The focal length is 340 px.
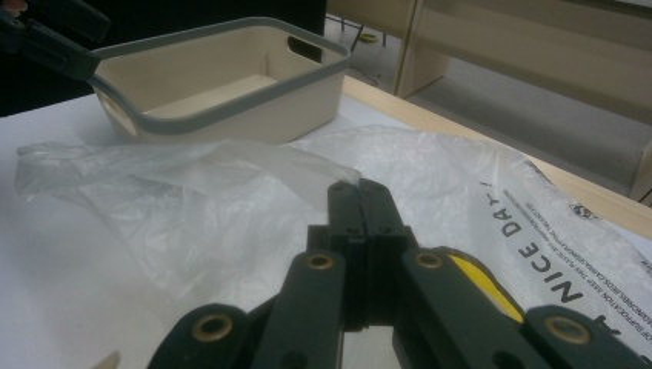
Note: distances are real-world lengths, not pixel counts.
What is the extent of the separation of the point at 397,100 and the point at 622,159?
1826mm

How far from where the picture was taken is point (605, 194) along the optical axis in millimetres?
418

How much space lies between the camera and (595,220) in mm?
279

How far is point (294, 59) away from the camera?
0.496 metres

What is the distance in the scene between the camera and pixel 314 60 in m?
0.503

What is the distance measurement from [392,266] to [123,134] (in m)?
0.372

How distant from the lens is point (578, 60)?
1.320 m

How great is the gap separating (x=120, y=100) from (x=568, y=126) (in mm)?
2267

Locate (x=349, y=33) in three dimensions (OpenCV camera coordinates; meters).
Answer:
(0.196, -1.226, 2.699)

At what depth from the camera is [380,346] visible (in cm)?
23.7

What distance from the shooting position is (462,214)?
0.323m

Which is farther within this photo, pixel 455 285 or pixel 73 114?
pixel 73 114

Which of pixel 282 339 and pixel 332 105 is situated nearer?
pixel 282 339

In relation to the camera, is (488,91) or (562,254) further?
(488,91)

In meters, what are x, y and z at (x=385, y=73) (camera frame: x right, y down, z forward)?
(0.401, -0.750, 2.244)

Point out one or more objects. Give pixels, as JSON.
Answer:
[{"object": "plastic bag", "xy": [231, 191]}]

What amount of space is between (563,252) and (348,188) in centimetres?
24.5

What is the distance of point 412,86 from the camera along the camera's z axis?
1995 millimetres
